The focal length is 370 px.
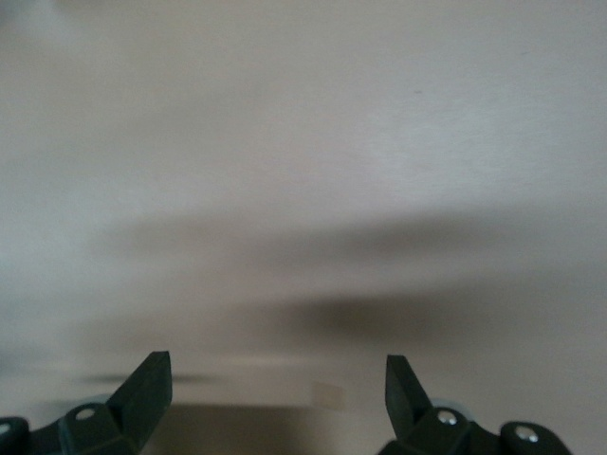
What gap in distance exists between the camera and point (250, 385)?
1.123 feet

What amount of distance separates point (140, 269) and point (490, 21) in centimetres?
36.9

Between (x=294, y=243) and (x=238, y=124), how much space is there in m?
0.115

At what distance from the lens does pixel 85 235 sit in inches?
15.34

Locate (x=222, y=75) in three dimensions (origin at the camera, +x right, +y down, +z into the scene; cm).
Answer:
(-7.3, -13.5, 32.1)

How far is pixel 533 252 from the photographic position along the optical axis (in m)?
0.257

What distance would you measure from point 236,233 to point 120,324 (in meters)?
0.174

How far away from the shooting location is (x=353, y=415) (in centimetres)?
31.2

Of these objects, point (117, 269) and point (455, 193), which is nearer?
point (455, 193)

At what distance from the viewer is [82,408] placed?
106 mm

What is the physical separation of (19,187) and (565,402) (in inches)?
22.09

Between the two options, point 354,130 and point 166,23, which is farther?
point 166,23

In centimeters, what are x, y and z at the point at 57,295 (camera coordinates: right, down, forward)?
(-28.2, 7.5, 41.2)

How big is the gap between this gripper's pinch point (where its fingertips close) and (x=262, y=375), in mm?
191

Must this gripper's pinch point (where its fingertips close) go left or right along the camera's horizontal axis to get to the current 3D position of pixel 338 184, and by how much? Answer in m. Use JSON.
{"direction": "right", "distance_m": 0.037}

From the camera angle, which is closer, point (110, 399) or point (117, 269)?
point (110, 399)

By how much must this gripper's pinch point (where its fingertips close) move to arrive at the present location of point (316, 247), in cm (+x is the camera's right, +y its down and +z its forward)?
(2.0, -4.4, 14.5)

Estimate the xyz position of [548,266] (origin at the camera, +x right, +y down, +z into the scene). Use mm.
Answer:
(170, 27, 255)

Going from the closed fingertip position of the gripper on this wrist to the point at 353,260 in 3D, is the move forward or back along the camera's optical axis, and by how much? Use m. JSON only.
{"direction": "forward", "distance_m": 0.136}

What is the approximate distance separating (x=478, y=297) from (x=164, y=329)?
29.2 centimetres

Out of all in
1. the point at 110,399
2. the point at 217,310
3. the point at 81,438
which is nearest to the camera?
the point at 81,438

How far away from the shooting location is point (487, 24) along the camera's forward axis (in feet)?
0.833

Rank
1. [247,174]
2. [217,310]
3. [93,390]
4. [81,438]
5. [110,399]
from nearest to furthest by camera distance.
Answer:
[81,438]
[110,399]
[247,174]
[217,310]
[93,390]

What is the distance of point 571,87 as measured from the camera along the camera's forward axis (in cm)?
24.2

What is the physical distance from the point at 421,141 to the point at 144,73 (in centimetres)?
26.4

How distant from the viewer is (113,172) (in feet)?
1.212

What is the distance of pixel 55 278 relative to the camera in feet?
1.347
